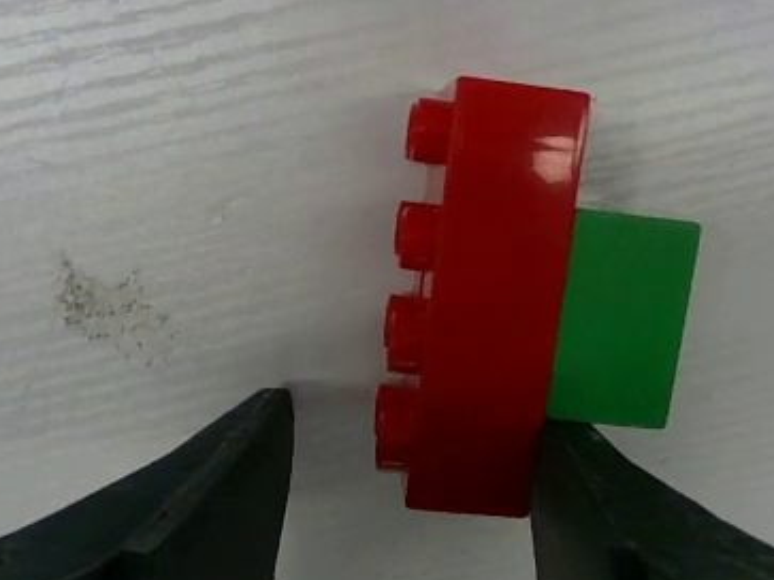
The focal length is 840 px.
The estimated width of the green brick at pixel (625, 318) is 1.8 cm.
The longest measurement of the green brick at pixel (625, 318) is around 3.1 cm.
The estimated depth of the red brick at pixel (497, 303) from the camera is 11.9 cm.
Measured in 3D, the distance from the green brick at pixel (625, 318) to the red brick at pixel (497, 303) is 1.9 cm.
